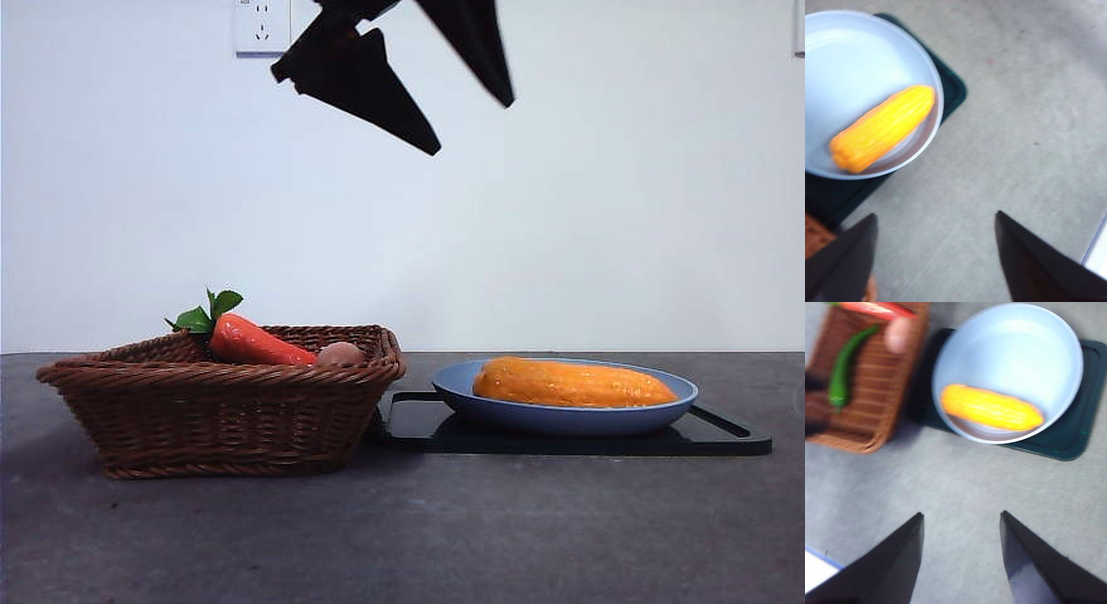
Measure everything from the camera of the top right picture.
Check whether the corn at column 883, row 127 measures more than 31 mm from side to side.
Yes
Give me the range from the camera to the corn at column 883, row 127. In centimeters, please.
Estimated at 29.3 cm.
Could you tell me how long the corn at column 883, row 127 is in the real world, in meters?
It measures roughly 0.136 m.
